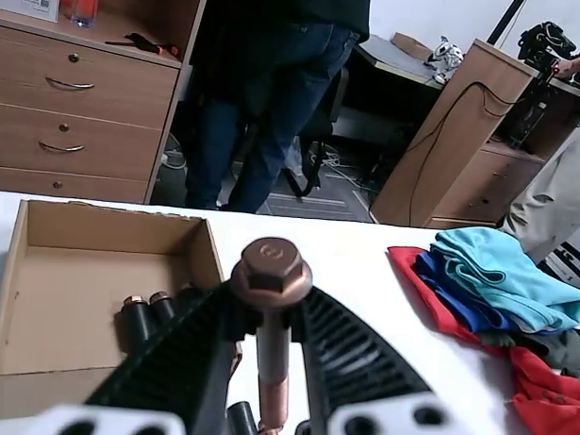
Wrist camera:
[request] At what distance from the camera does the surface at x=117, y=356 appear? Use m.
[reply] 0.32 metres
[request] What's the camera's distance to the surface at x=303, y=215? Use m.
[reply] 2.04 metres
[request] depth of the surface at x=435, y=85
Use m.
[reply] 2.14 metres
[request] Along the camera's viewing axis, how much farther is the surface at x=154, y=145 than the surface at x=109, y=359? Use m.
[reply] 0.91 metres
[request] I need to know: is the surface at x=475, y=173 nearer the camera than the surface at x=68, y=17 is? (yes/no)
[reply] no
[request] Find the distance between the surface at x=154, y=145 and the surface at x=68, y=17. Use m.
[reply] 0.37 metres
